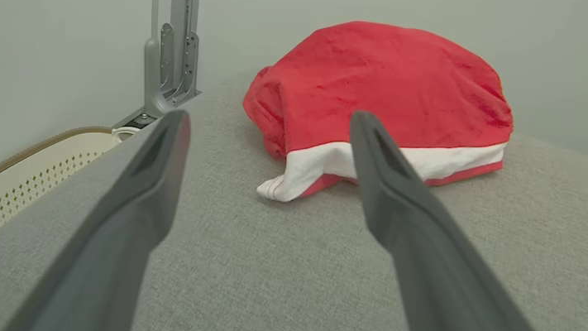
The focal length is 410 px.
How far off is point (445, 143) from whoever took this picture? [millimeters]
356 mm

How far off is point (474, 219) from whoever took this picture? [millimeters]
347 mm

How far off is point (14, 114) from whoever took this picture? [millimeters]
583 mm

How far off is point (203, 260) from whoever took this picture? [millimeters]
277 mm

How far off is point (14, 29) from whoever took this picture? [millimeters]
523 mm

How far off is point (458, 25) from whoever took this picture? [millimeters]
747 mm

